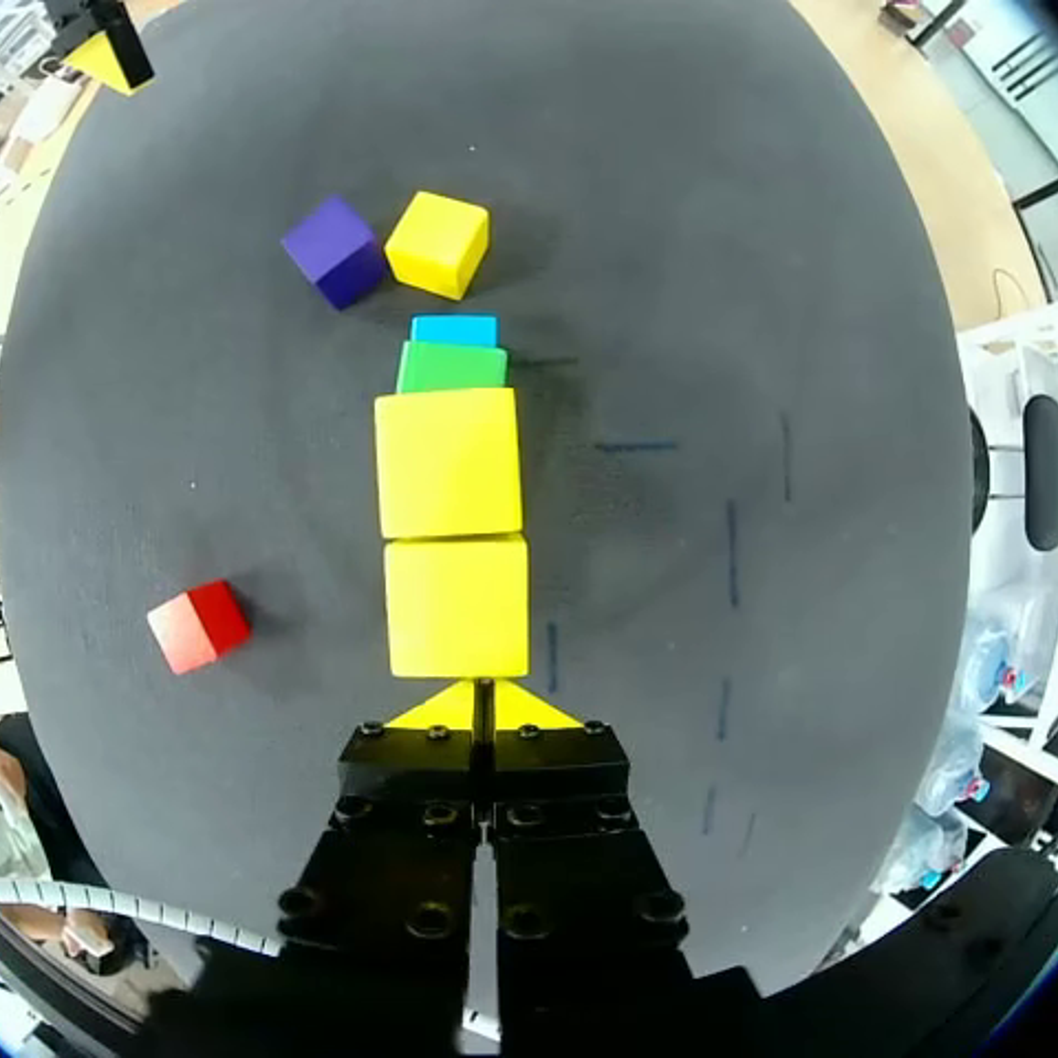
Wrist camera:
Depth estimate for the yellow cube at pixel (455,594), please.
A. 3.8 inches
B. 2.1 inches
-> A. 3.8 inches
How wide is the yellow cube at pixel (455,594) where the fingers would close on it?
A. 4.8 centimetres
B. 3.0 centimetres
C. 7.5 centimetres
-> B. 3.0 centimetres
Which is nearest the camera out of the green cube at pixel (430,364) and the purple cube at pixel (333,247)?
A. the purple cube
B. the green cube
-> B. the green cube
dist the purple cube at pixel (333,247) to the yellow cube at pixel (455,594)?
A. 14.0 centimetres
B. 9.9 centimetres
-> A. 14.0 centimetres
